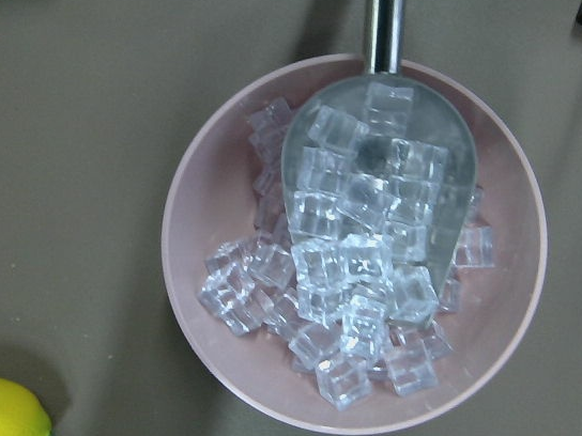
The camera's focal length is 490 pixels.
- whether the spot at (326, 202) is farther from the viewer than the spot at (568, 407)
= No
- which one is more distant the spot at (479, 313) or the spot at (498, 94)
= spot at (498, 94)
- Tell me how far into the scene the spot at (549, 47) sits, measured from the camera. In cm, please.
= 34.3
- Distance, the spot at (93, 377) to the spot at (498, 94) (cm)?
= 35.1
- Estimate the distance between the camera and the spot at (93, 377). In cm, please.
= 35.8
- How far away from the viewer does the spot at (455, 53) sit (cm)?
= 34.5
